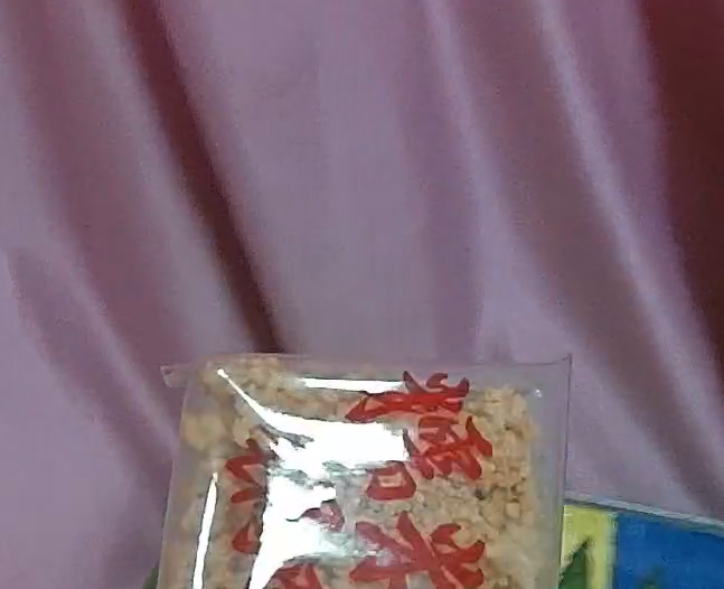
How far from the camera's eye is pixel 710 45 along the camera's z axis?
337 millimetres

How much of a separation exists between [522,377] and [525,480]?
22mm

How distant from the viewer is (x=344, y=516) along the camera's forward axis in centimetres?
14.3

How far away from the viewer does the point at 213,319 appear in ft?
1.154

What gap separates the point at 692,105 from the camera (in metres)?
0.351

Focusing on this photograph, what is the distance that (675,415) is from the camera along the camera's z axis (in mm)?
379

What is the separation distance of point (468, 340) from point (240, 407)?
8.89 inches

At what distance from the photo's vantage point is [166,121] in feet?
1.029

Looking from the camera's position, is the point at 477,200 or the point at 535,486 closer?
the point at 535,486

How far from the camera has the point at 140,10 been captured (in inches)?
11.52

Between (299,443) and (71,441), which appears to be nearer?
(299,443)

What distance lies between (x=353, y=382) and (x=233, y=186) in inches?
6.92

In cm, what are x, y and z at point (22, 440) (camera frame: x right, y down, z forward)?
(-14.6, 5.8, 33.5)

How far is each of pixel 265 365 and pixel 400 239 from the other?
0.190 metres

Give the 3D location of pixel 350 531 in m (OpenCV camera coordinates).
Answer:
(-0.002, 0.041, 0.142)

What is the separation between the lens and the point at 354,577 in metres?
0.137

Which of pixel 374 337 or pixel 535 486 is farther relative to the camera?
pixel 374 337

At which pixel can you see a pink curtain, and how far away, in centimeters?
(340, 43), 31.0 centimeters
